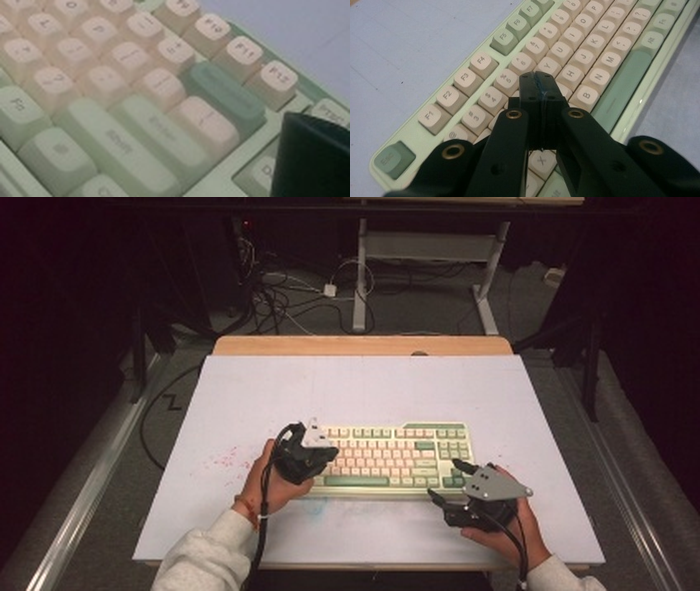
Distance of point column 93, row 168 from the lens?
about 144mm
Between point column 328, row 9 and point column 300, row 192, which is nearer the lens?
point column 300, row 192
Range to point column 302, row 179?
about 95mm
What's the depth to point column 219, row 63?
about 207mm
Length of the straight line joining point column 302, row 179 and point column 219, row 63?
about 117mm
Need depth of point column 328, row 97 from the camera.
about 221mm
From this vantage point, how far off is point column 284, row 79?
about 202mm
